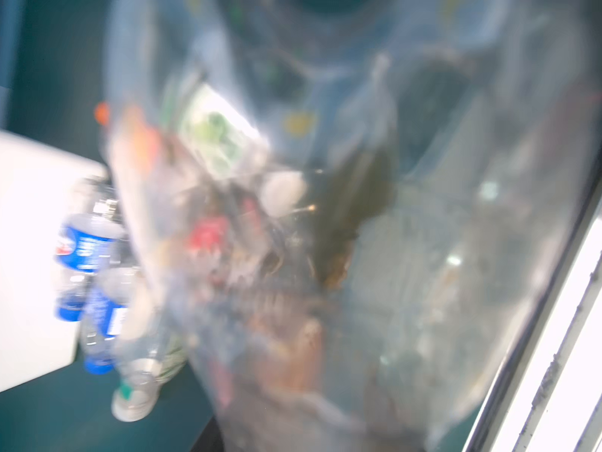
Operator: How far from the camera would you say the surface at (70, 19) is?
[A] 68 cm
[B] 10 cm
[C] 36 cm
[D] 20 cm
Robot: C
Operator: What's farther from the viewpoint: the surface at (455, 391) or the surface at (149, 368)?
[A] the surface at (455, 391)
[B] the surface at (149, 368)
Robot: B
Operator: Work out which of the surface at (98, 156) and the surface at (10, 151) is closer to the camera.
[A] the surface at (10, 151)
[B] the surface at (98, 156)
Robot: A
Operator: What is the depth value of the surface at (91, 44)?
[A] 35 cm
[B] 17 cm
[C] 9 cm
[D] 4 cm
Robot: A
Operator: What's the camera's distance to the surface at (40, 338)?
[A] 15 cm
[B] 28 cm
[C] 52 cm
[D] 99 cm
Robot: B
